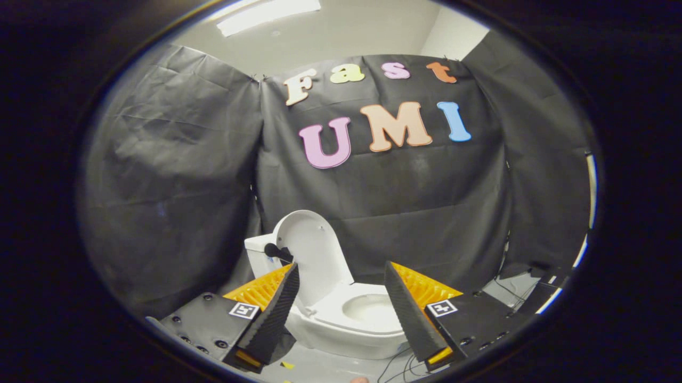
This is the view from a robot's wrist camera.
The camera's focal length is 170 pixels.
[request] Locate the white toilet with one point.
[reply] <346, 324>
[request] Need depth of point <231, 109> from the camera.
[reply] approx. 698 mm
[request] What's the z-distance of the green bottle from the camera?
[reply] This photo doesn't show any green bottle.
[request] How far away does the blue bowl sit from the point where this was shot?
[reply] I can't find the blue bowl in this picture.
